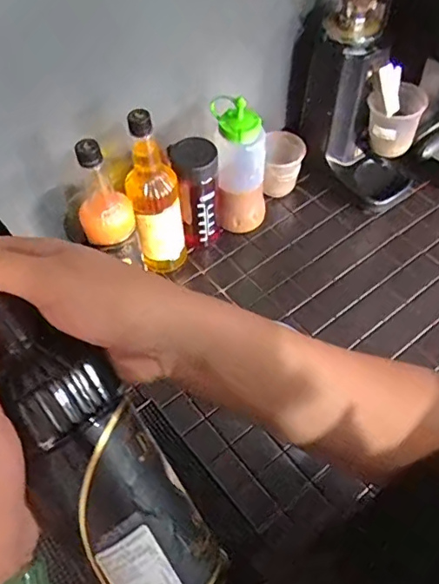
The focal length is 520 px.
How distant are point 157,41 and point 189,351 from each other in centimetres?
72.0

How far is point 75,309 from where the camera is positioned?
24.8 cm

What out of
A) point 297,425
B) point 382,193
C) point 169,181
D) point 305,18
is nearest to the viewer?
point 297,425

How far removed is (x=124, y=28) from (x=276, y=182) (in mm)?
355

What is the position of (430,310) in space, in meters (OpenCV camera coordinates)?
(0.323, 0.028, 0.796)

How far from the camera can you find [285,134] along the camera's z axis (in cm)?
90.8

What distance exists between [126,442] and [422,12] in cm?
85.2

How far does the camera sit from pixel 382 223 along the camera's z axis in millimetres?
904

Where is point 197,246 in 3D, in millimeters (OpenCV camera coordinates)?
(-37, -79, 880)

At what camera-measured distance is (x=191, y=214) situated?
81.2 cm

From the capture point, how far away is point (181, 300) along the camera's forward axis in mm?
272

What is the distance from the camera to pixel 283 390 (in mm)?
294

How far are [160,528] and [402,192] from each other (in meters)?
0.808

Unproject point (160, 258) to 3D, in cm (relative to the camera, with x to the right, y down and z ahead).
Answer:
(-9.6, -5.5, 83.7)

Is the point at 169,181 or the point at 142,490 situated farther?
the point at 169,181

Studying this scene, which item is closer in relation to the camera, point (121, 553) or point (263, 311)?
point (121, 553)

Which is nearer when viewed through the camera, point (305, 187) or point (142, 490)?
point (142, 490)

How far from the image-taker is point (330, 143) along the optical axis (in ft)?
2.964

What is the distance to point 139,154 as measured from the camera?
685 mm

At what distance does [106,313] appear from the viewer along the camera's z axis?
251 mm

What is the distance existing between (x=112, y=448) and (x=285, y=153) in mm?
769

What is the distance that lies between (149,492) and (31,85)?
85.8cm

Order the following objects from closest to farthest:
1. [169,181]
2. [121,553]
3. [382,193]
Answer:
[121,553]
[169,181]
[382,193]
